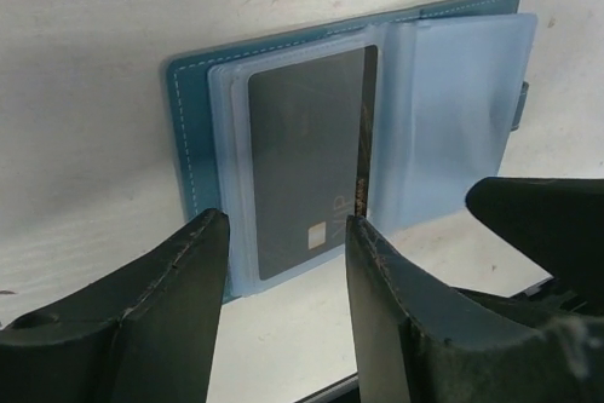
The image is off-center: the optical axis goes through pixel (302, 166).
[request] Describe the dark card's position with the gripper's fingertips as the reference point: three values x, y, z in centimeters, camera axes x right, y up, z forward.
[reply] (0.9, 4.1, 3.3)
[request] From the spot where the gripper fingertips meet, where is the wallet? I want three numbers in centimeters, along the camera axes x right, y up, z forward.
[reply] (2.1, 3.5, 4.6)
